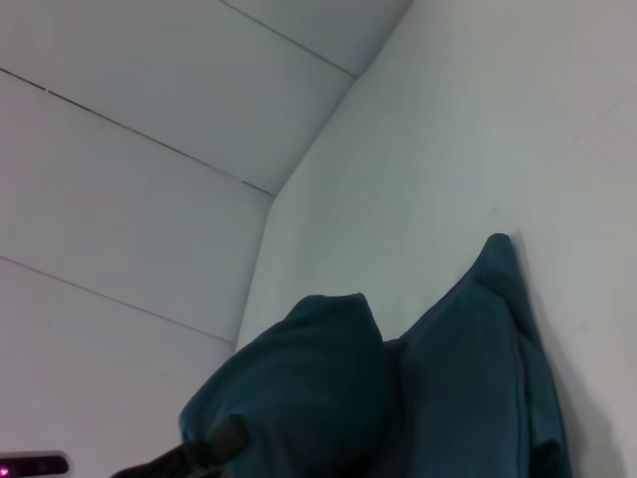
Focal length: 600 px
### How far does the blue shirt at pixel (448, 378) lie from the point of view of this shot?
16.6 inches

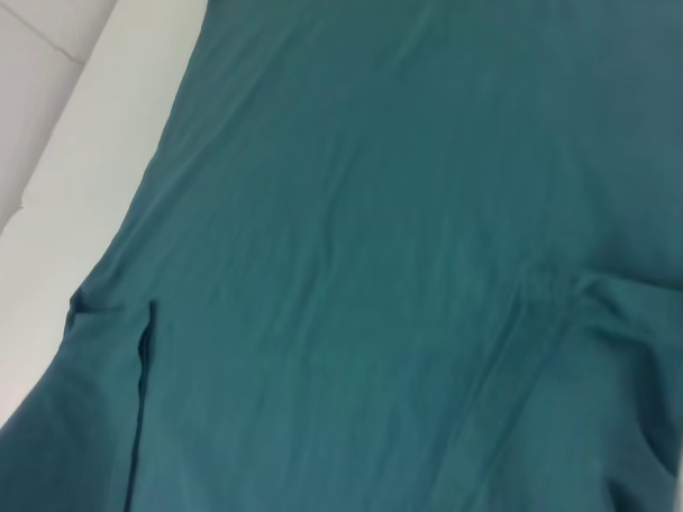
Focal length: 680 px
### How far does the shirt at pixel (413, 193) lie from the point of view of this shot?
16.2 inches

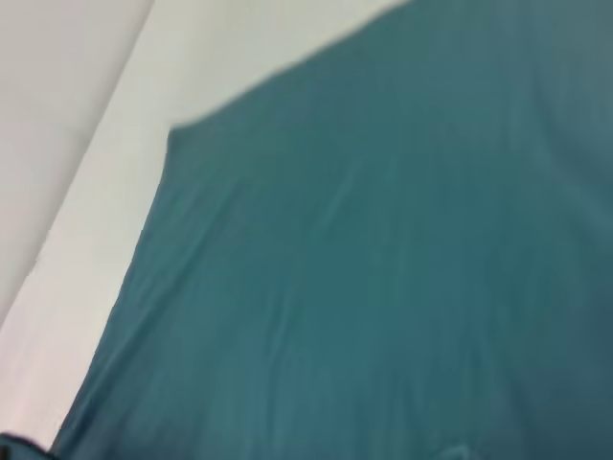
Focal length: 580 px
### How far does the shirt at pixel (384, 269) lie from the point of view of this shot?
15.2 inches

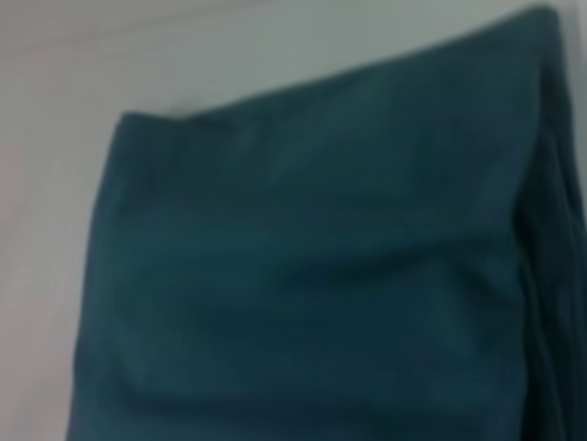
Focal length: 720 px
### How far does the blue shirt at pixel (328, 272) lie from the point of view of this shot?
12.8 inches

